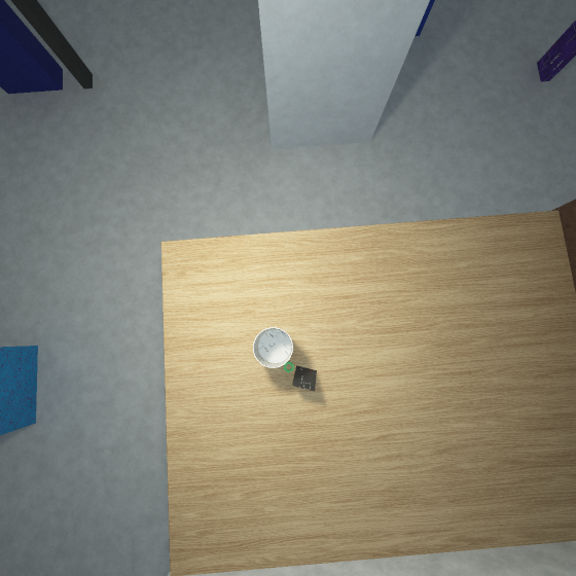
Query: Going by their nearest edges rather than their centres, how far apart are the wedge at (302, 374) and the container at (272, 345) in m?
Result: 0.04
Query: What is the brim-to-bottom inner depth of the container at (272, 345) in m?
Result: 0.14
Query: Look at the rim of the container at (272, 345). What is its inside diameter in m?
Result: 0.12
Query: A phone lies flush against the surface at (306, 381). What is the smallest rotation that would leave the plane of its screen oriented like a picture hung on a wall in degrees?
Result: 35
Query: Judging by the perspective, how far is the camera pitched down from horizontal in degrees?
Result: 82
